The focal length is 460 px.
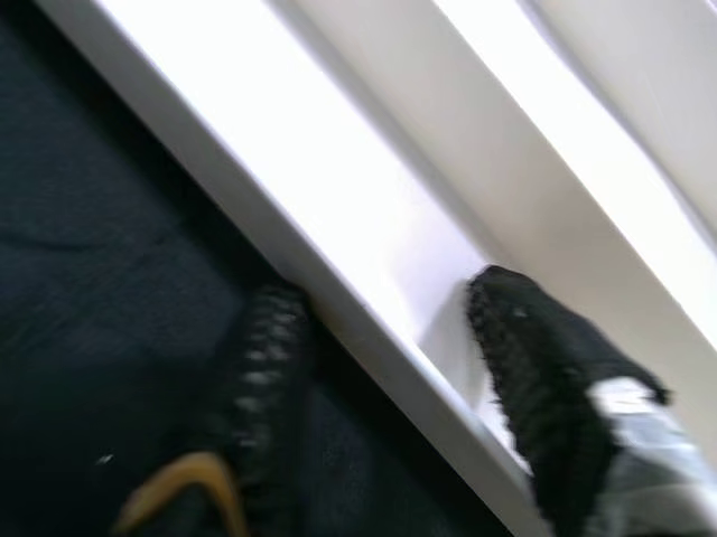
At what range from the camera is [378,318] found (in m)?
0.076

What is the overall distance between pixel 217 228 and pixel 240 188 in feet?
0.057

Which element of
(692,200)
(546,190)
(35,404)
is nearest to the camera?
(35,404)

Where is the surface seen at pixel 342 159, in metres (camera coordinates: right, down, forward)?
(-0.004, -0.026, 0.114)

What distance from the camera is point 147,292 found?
88mm

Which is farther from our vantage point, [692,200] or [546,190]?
[692,200]

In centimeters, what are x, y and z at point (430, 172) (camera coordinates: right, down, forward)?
(1.9, -2.3, 11.9)

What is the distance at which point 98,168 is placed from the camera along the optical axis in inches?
3.56

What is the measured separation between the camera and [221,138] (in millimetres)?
76

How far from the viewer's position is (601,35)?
0.156 m

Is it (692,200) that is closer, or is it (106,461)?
(106,461)

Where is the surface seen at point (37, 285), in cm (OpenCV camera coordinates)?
(-5.7, 0.5, 8.1)

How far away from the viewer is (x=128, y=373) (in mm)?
83

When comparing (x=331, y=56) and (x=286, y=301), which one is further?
(x=331, y=56)

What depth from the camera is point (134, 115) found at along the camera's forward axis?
0.095m

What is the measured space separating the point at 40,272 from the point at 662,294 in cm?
12.3

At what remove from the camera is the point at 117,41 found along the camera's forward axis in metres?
0.082

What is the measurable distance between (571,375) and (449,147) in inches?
2.84

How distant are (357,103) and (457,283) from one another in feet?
0.177

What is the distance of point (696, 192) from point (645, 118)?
0.104ft

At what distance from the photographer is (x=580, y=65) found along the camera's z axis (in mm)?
165

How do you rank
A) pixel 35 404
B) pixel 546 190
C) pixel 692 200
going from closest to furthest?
pixel 35 404
pixel 546 190
pixel 692 200

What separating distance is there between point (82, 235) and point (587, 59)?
171mm
